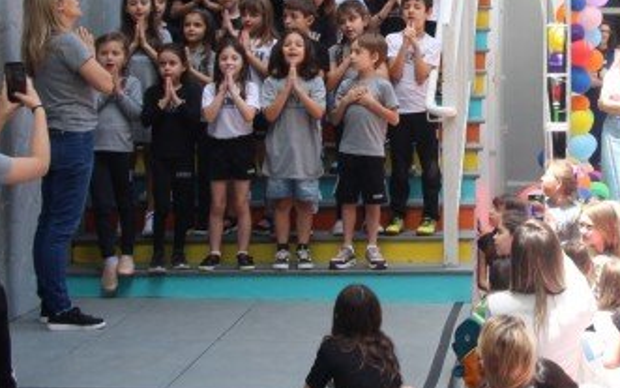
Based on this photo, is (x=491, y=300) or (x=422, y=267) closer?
(x=491, y=300)

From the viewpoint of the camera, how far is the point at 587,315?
6096 mm

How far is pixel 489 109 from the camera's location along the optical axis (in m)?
10.5

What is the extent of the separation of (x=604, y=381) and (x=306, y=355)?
1.55 metres

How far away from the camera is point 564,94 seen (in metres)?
12.0

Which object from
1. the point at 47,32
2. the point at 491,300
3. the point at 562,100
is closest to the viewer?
the point at 491,300

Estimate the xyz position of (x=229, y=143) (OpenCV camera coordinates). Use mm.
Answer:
(-461, -294, 8180)

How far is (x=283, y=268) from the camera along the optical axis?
826cm

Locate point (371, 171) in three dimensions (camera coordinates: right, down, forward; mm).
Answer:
(357, -130, 8139)

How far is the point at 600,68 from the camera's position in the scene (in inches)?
499

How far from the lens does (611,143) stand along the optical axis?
11507mm

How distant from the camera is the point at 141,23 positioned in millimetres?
8538

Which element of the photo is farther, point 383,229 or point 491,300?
point 383,229

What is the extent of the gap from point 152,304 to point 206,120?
3.56 feet

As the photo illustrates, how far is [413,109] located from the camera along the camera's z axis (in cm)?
833

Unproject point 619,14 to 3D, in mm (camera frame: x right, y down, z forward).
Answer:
(3392, -1970, 15156)

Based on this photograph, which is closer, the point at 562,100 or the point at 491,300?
the point at 491,300

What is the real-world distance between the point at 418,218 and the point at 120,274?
70.8 inches

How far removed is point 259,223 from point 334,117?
930 millimetres

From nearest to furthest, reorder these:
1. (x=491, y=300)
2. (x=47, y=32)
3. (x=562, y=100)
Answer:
(x=491, y=300) → (x=47, y=32) → (x=562, y=100)

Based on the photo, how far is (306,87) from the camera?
8.17m

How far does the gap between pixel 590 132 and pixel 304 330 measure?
20.4ft

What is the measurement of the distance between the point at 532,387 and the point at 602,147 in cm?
743
